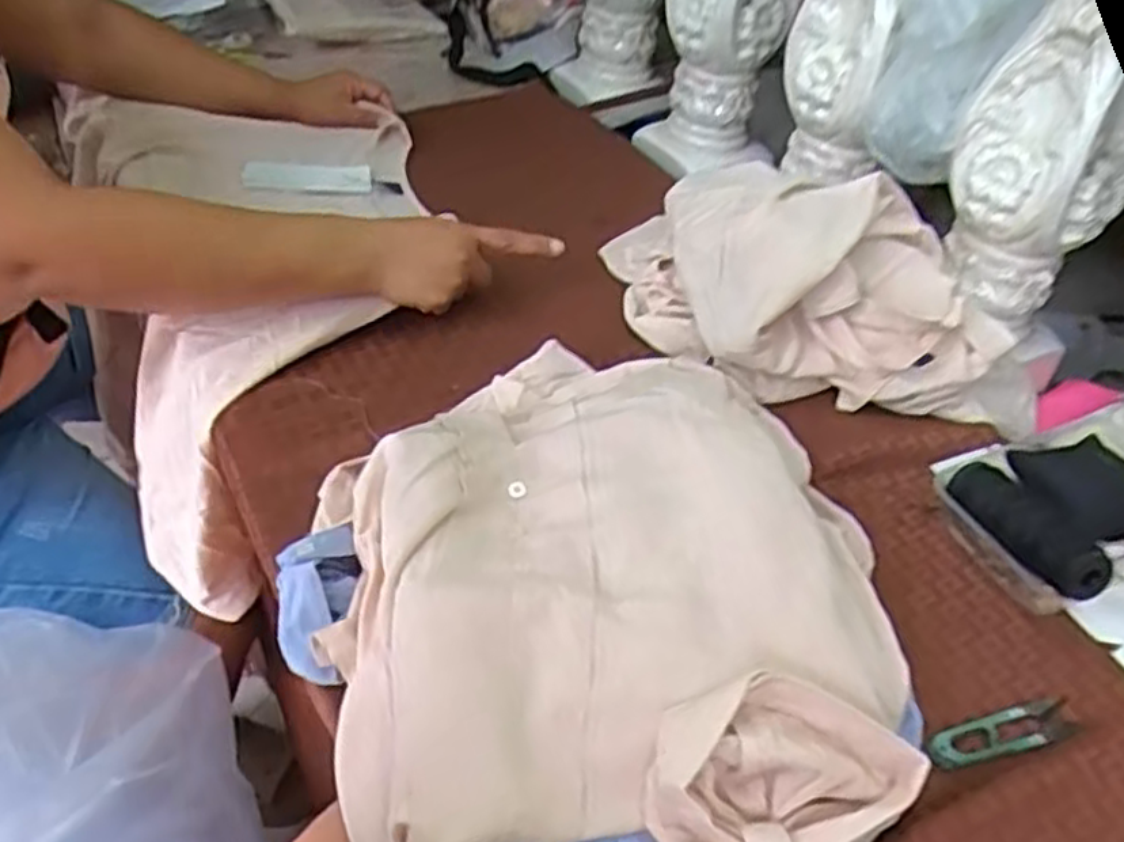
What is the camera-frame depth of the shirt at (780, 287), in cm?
76.3
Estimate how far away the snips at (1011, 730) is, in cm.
53.6
